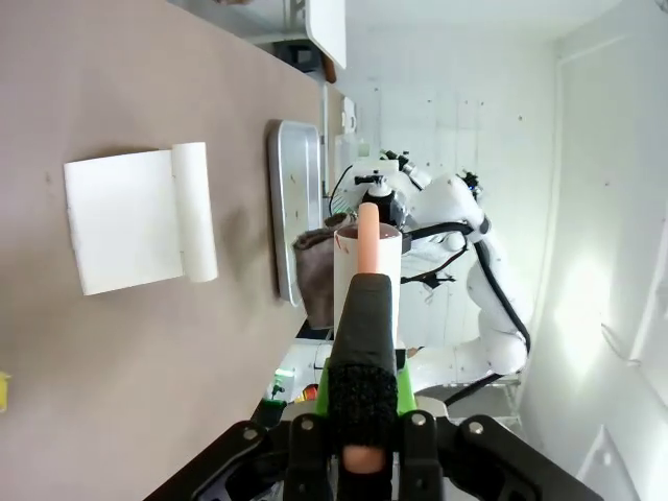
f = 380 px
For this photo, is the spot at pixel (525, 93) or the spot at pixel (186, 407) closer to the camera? spot at pixel (186, 407)
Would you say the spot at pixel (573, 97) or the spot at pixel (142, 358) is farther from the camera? spot at pixel (573, 97)
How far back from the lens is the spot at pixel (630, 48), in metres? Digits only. 1.61
